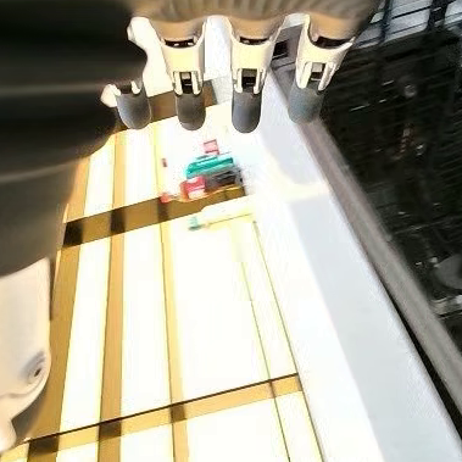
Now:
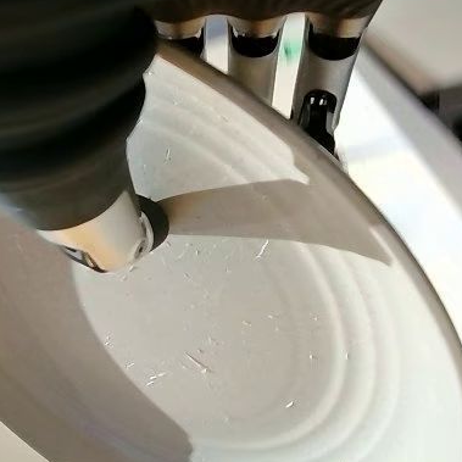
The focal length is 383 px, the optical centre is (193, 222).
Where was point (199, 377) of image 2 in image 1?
out of view
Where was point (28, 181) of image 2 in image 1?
on the gripper
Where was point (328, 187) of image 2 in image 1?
moved
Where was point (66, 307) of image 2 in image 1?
out of view
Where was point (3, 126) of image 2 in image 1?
on the gripper
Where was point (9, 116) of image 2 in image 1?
on the gripper
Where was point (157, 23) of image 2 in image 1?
on the gripper
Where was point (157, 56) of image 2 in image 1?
moved
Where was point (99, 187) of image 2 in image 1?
on the gripper
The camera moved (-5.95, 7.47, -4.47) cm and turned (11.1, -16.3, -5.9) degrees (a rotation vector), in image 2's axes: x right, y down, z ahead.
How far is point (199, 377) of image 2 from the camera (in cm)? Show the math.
Same point in image 1: out of view, so can't triangulate
Estimated depth ≈ 16.8 cm
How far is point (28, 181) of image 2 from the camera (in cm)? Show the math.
Same point in image 1: it moves with the camera, so can't triangulate
Estimated depth ≈ 6.3 cm
